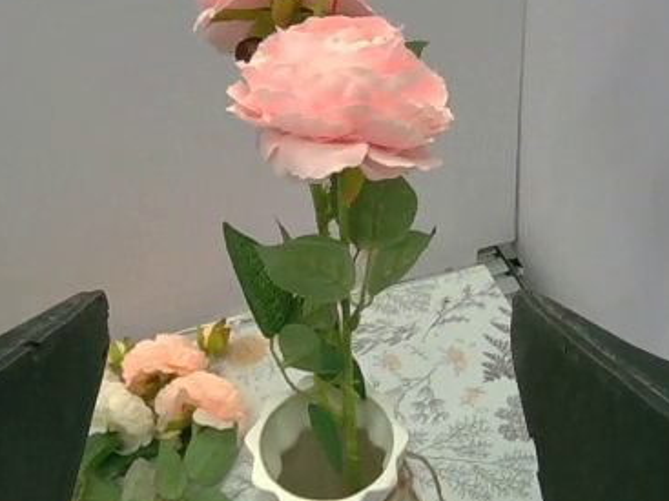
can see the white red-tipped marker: no
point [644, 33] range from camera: 44 cm
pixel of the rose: [341, 99]
